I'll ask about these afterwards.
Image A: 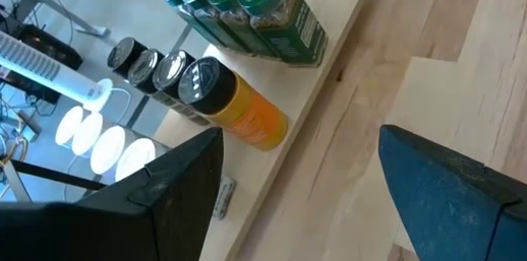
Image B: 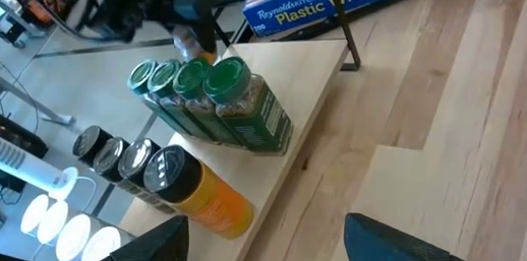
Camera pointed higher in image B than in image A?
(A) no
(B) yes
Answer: B
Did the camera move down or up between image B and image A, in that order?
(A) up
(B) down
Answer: B
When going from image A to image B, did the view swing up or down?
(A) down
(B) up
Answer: B
